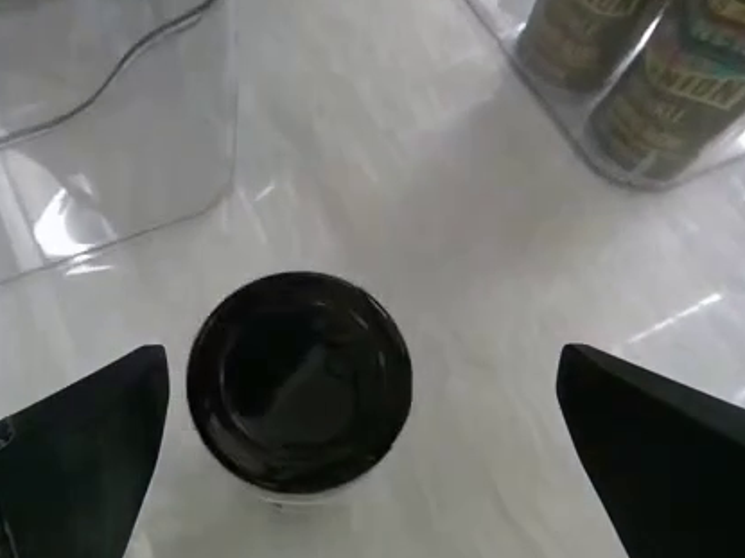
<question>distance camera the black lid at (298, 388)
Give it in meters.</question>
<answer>0.114</answer>
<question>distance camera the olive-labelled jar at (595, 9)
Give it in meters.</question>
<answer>0.228</answer>
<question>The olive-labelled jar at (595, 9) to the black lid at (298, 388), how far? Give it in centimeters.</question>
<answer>20.4</answer>
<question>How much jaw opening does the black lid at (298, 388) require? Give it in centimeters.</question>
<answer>4.4</answer>
